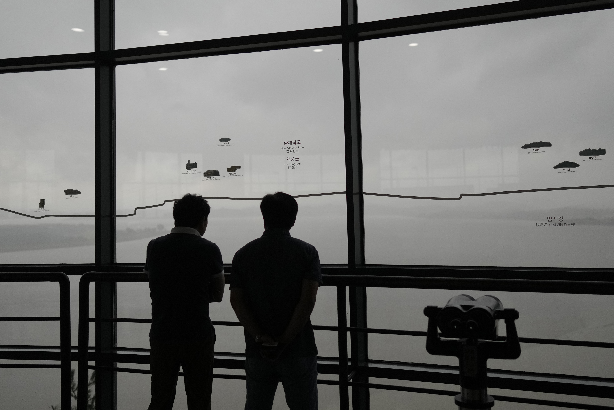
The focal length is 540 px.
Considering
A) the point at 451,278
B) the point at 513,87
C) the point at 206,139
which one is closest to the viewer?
the point at 451,278

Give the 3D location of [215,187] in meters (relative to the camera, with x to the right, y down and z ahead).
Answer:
(-0.60, -0.11, 3.44)

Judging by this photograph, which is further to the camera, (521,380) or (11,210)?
(11,210)

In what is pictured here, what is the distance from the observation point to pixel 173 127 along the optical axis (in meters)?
3.49

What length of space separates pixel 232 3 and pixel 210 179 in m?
1.14

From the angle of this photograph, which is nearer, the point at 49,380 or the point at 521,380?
the point at 521,380

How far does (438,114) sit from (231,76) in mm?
1325

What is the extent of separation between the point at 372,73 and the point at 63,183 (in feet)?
7.16

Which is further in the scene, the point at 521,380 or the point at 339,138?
the point at 339,138

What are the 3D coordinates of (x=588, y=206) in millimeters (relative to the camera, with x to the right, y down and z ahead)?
(1432, 10, 2801)

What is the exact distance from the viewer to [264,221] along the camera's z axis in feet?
7.57

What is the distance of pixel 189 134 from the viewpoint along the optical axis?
11.4ft

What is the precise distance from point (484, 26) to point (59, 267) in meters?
2.96

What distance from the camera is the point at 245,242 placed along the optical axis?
11.3 feet

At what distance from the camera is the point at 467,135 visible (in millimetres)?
2973

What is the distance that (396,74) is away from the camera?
122 inches

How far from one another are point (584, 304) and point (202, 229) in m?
1.97

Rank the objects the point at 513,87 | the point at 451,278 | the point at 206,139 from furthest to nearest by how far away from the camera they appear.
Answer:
the point at 206,139, the point at 513,87, the point at 451,278

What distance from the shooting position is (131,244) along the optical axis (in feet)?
11.5

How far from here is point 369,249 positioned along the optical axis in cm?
313

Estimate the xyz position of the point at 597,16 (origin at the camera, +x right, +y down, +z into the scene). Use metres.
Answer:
(1.47, -0.95, 2.81)

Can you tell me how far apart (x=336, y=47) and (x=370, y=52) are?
22cm

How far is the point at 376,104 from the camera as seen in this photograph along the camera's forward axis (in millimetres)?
3124
